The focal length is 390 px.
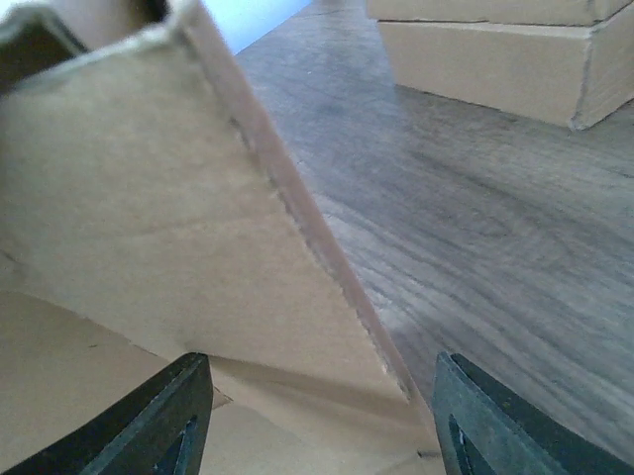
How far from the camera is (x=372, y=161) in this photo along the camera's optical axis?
30.6 cm

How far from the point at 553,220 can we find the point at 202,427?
0.20 m

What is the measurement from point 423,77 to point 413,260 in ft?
0.62

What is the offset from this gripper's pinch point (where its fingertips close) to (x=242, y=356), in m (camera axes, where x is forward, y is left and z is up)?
(0.007, 0.021, 0.003)

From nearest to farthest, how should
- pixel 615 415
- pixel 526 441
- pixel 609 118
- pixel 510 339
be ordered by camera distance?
pixel 526 441 < pixel 615 415 < pixel 510 339 < pixel 609 118

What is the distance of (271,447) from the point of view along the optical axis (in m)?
0.19

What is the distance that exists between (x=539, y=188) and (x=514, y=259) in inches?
2.15

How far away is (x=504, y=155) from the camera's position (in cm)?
25.6

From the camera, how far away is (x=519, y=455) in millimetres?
62

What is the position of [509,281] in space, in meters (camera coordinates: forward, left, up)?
(0.197, -0.100, -0.023)

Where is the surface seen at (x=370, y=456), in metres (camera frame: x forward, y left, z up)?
(0.167, -0.024, -0.096)

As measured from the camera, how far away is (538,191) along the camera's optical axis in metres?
0.23

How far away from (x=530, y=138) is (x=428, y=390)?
0.18 metres

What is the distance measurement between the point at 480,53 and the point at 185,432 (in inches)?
11.42

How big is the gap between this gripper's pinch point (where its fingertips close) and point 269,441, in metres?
0.12

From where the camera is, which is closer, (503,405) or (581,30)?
(503,405)

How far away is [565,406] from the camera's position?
0.15 meters

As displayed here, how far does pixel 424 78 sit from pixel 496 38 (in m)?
0.09

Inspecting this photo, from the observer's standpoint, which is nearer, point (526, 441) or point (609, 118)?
point (526, 441)

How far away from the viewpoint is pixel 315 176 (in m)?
0.32

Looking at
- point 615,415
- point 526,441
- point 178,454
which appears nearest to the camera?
point 526,441

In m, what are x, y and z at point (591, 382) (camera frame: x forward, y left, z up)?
(0.155, -0.112, -0.059)

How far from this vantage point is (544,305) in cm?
18.2

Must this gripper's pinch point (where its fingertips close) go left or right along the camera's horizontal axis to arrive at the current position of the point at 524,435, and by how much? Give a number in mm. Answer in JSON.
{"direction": "right", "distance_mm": 32}

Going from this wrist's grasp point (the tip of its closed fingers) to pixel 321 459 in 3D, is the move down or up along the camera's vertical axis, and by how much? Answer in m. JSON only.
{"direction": "down", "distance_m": 0.067}

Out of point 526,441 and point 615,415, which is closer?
point 526,441

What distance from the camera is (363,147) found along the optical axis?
1.063 feet
